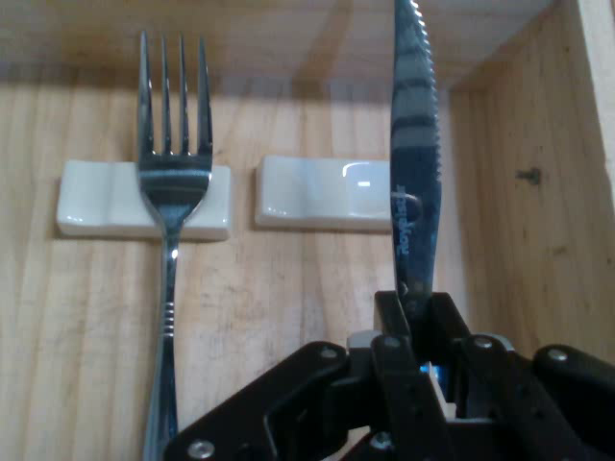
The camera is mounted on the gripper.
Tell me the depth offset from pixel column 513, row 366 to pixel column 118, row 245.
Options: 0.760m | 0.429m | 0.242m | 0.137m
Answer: 0.137m
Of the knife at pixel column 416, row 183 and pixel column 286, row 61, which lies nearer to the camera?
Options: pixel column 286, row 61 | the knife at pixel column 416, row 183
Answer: the knife at pixel column 416, row 183
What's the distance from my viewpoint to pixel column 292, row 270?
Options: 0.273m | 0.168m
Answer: 0.273m
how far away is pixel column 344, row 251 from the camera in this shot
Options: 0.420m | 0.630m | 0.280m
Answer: 0.280m
